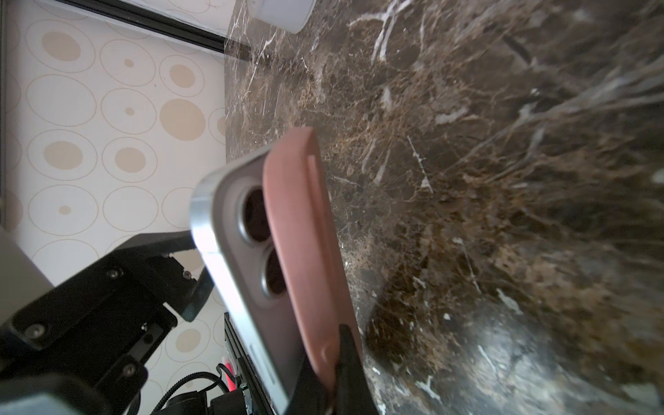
Please identify which of the spot at (151, 130) and the spot at (332, 396) is nearest the camera.

the spot at (332, 396)

For this photo, is the spot at (377, 173) or the spot at (249, 83) closer to the camera?

the spot at (377, 173)

How far away from the viewer does the spot at (316, 362) sit? Give it in inches. A rough figure will do.

3 inches

Estimate the camera's range to the spot at (590, 239). Give it in inches. A rough figure will do.

3 inches

10 inches — is the spot at (164, 250) closer than that to the camera? Write 1 for yes and 0 for no.

1

